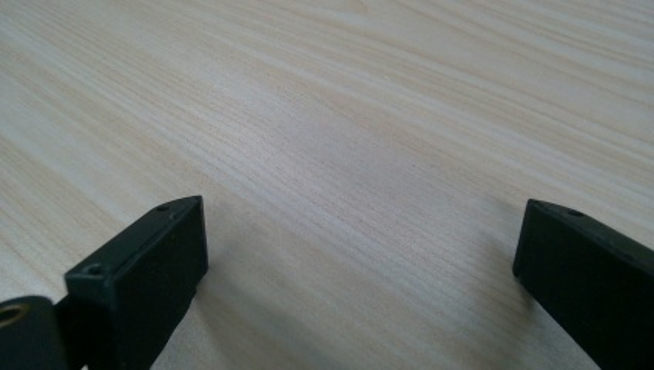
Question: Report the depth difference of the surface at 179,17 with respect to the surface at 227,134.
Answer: 3.0 cm.

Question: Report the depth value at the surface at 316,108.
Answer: 12.9 cm.

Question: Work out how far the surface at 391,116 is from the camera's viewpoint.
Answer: 12.7 cm.

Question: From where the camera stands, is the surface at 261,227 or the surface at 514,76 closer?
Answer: The surface at 261,227.

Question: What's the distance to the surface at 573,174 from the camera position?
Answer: 11.4 cm.

